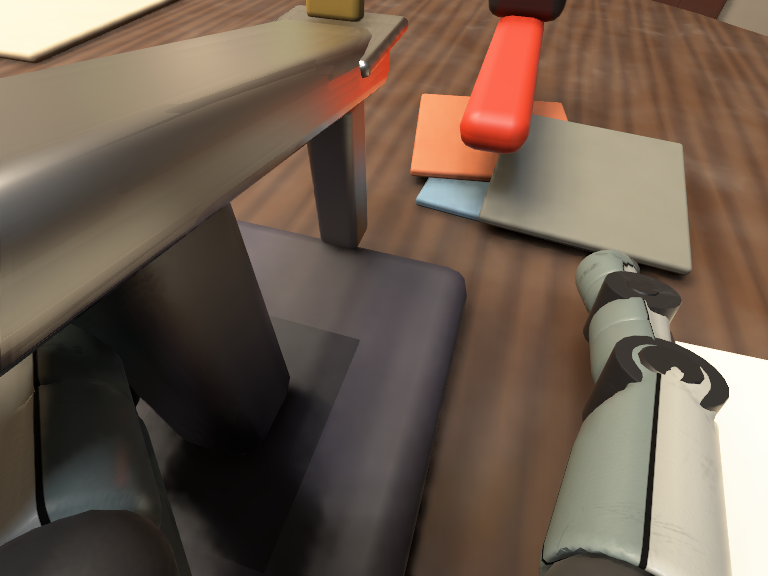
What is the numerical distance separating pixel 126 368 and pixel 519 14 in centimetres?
27.0

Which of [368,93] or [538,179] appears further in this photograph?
[538,179]

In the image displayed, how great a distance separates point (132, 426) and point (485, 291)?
0.14 metres

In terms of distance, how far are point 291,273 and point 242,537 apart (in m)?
0.09

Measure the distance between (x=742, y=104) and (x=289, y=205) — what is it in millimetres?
328

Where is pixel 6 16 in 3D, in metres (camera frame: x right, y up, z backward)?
(-0.349, 0.251, -0.370)

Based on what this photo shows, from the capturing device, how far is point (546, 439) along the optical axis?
12.8 centimetres

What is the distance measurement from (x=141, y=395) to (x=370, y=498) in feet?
0.19

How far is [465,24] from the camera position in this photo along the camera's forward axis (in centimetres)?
39.5

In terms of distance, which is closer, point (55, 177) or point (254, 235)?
point (55, 177)

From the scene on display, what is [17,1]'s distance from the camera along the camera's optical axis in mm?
401

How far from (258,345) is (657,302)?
0.320 ft

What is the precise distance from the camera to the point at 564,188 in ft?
0.64

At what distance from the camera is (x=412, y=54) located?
341mm

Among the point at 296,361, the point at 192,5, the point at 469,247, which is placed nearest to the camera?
the point at 296,361

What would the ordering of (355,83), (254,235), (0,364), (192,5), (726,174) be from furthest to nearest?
(192,5), (726,174), (254,235), (355,83), (0,364)

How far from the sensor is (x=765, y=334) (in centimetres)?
15.6

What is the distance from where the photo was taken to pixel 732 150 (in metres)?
0.24

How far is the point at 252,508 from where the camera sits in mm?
98

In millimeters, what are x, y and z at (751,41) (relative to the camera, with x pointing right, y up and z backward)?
(342, 229, -372)

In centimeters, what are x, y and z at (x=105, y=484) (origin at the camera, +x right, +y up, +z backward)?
(-3.0, -2.1, -4.2)

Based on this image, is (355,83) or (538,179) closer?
(355,83)

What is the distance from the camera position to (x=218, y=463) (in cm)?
10.5
